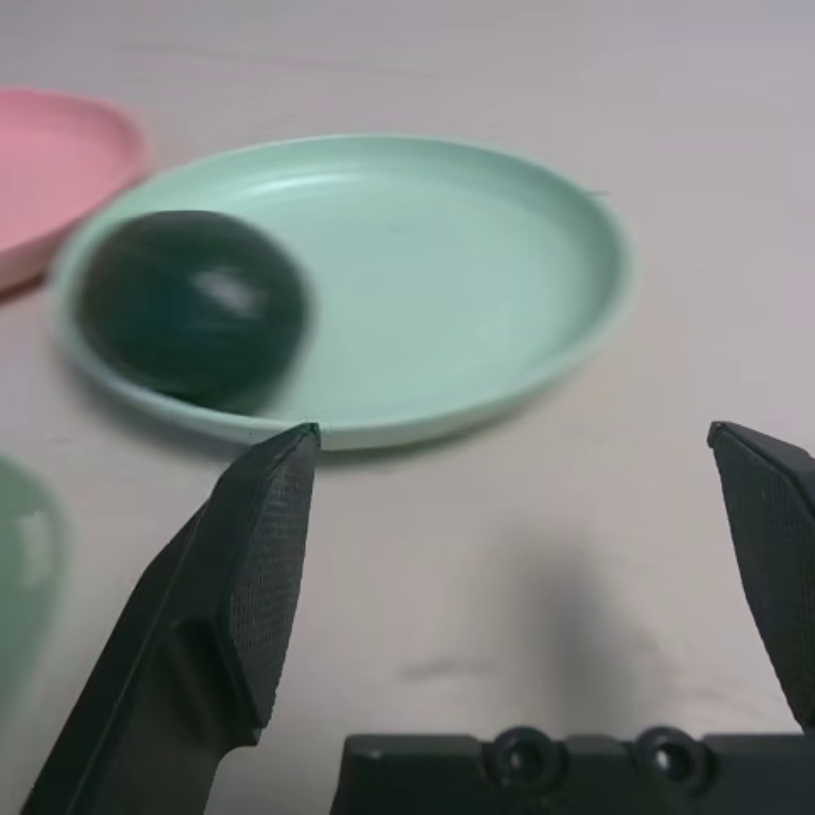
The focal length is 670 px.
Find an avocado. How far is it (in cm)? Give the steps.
Position in the image: (189, 306)
Endpoints: (90, 261), (297, 348)
Span in the image = sqrt((297 - 90)^2 + (348 - 261)^2) = 225 px
Actual span: about 5.5 cm
Depth = focal length * actual span / span in the image = 670 * 5.5 / 225 = 16.4 cm
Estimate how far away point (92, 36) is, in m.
0.46
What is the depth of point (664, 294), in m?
0.25
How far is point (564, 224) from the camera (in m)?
0.25
